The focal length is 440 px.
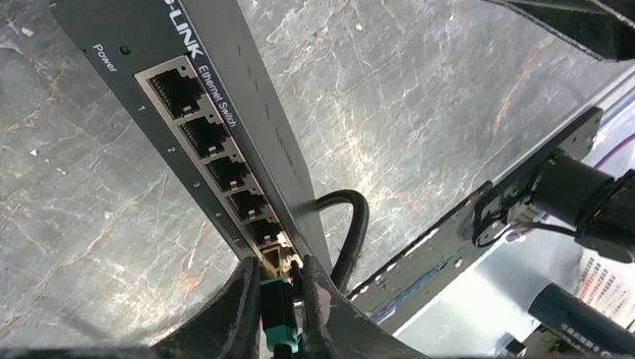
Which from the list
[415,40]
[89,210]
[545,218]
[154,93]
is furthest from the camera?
[545,218]

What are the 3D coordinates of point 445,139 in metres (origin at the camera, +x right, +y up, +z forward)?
(0.102, 0.031, 0.365)

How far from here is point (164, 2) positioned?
2.97 inches

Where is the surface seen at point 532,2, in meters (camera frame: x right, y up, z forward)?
(0.078, 0.064, 0.168)

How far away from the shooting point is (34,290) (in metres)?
0.204

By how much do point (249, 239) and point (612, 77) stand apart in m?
0.523

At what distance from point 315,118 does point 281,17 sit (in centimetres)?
6.6

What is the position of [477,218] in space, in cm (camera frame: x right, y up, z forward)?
(16.5, -4.1, 46.6)

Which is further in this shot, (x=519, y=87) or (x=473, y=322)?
(x=473, y=322)

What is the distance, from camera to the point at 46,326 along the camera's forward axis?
0.217 m

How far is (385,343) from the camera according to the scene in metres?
0.074

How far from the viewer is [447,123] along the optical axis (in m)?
0.356

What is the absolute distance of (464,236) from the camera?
0.477 meters

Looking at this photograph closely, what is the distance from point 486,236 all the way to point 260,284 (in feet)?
1.407

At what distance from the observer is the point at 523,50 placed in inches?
14.69

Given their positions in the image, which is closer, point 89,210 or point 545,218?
point 89,210

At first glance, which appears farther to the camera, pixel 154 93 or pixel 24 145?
pixel 24 145

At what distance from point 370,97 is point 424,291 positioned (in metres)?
0.271

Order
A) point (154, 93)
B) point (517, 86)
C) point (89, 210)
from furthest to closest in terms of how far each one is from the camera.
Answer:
point (517, 86)
point (89, 210)
point (154, 93)

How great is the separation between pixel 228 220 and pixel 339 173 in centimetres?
17.9

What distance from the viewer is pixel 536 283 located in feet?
2.465

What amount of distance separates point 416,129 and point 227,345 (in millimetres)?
285

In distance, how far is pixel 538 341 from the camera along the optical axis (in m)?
0.930
